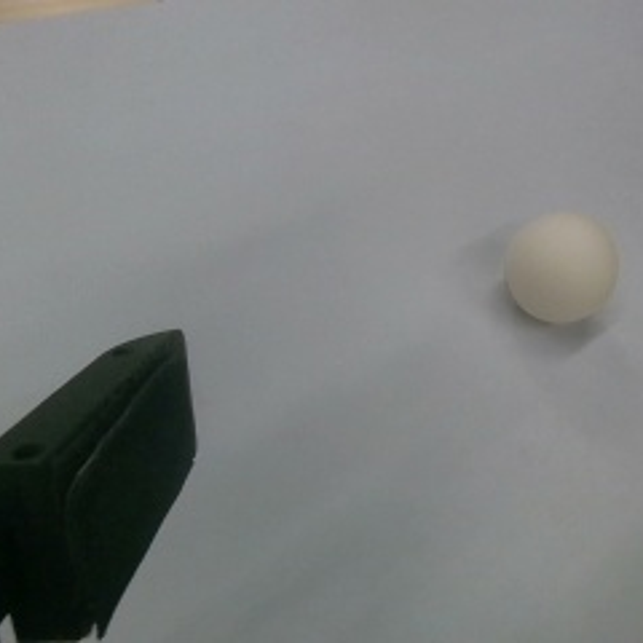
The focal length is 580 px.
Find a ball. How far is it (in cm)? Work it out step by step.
Pixel: (563, 269)
Opposite edges: (502, 269), (617, 269)
Apparent span = 617 - 502 = 115 px
Physical span ≈ 3.8 cm
Distance from the camera = focal length * physical span / apparent span = 580 * 3.8 / 115 = 19.2 cm
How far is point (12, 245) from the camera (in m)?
0.201
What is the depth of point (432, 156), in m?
0.265
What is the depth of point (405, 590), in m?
0.156
